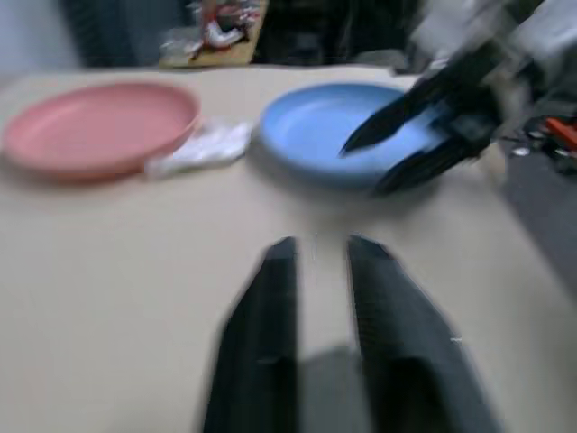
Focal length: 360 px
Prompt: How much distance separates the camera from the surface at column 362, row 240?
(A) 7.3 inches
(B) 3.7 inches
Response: B

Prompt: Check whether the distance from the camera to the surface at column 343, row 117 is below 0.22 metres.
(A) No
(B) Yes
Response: A

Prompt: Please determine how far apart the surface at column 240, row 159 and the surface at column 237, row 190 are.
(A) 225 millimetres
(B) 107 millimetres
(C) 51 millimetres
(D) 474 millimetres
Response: C

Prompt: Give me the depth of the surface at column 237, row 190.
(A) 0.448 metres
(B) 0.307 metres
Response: B

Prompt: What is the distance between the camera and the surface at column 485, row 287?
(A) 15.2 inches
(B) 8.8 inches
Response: B

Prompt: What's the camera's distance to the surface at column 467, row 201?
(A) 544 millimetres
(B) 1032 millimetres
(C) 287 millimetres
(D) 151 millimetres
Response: C

